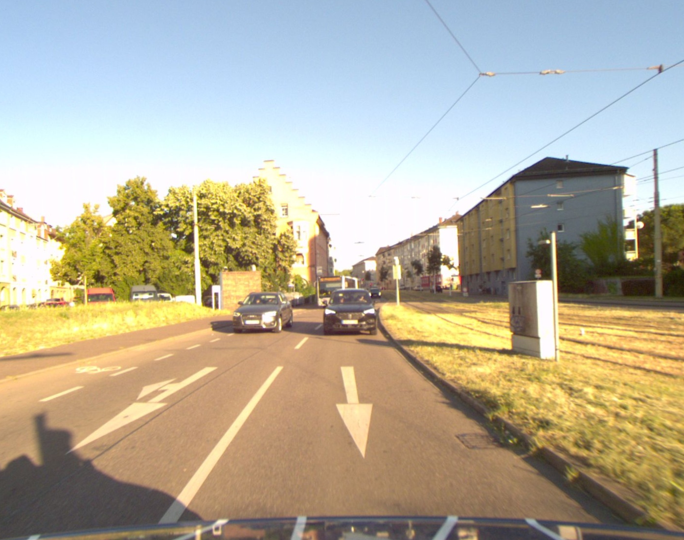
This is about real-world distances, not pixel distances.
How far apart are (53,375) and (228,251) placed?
4335 centimetres

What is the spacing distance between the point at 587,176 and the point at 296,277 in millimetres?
38731

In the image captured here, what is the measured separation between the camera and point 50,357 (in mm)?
10520

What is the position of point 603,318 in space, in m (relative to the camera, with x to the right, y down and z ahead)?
(12.16, 2.35, 22.09)

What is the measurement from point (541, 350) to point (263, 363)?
19.0 ft

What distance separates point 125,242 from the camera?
47.5 m

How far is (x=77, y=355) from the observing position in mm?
11043

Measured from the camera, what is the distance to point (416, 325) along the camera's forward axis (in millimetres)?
19917

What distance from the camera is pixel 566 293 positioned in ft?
181

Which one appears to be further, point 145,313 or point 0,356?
point 145,313

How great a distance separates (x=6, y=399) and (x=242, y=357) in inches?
211

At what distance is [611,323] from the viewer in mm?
19949

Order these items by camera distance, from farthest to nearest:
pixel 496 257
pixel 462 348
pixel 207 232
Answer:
pixel 496 257
pixel 207 232
pixel 462 348

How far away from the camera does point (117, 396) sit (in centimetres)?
689

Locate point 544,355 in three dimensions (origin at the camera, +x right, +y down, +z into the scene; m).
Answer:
(3.86, 1.67, 8.92)

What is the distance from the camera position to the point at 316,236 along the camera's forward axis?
64460 mm

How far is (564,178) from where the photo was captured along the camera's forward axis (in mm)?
59924

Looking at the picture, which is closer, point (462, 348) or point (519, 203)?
point (462, 348)

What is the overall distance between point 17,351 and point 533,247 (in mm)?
55769

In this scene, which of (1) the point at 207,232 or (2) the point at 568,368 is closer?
(2) the point at 568,368

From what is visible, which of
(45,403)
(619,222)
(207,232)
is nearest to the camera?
(45,403)

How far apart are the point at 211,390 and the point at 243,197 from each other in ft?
146

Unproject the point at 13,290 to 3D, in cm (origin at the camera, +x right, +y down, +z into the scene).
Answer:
(-4356, 265, 5502)
